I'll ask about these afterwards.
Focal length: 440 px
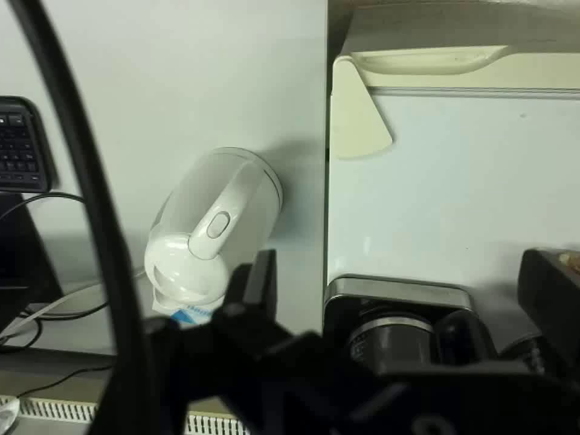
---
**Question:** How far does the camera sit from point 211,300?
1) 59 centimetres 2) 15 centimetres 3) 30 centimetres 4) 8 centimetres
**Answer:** 1)

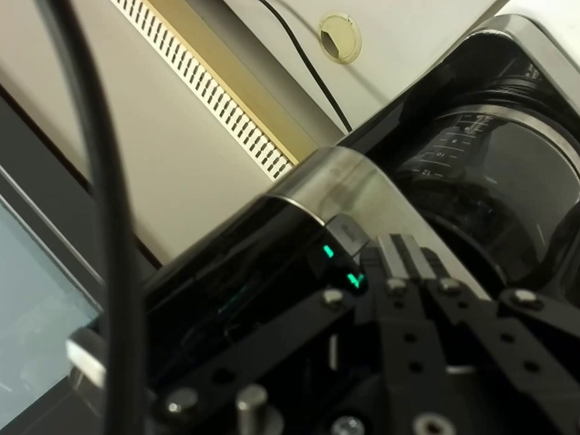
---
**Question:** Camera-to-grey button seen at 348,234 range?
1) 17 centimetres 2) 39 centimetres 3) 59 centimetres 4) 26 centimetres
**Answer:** 1)

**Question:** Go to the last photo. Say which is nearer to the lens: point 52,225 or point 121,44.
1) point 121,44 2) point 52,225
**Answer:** 2)

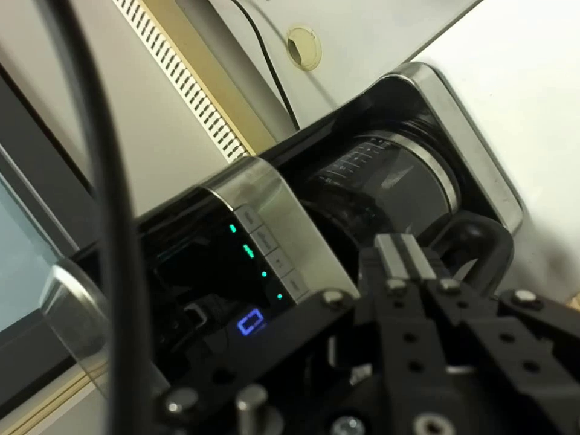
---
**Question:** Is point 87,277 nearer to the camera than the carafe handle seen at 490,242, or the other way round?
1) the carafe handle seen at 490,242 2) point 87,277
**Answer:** 2)

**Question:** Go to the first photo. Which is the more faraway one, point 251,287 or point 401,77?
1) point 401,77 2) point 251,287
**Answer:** 1)

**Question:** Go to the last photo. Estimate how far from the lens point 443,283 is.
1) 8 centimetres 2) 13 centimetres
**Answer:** 2)

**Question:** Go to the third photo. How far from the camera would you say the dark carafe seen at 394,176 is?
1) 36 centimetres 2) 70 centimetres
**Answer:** 1)

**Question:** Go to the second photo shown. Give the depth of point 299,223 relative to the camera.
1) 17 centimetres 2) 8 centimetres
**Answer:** 1)

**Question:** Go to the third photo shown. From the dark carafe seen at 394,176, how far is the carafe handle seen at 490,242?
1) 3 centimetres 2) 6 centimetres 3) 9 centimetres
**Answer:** 3)

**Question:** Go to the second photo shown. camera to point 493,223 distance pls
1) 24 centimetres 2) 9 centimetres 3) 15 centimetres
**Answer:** 1)

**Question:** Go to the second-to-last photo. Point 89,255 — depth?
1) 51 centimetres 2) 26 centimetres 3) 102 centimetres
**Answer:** 1)

